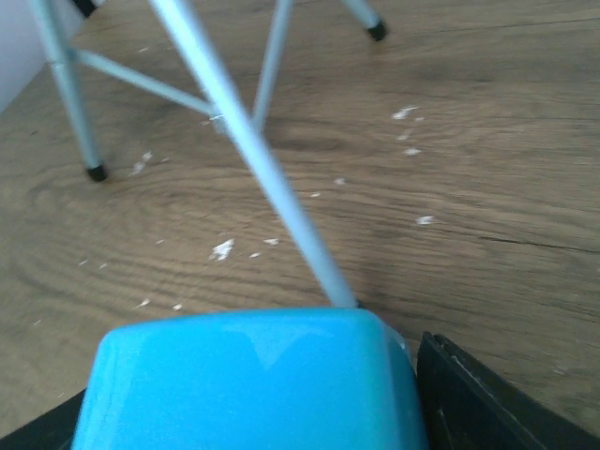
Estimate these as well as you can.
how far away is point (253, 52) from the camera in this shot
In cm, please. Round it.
45 cm
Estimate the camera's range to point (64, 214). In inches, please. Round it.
15 in
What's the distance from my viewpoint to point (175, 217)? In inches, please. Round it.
13 in
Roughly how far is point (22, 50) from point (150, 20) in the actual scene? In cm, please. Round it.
25 cm
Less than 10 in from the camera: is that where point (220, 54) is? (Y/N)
N
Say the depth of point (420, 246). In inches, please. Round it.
10 in
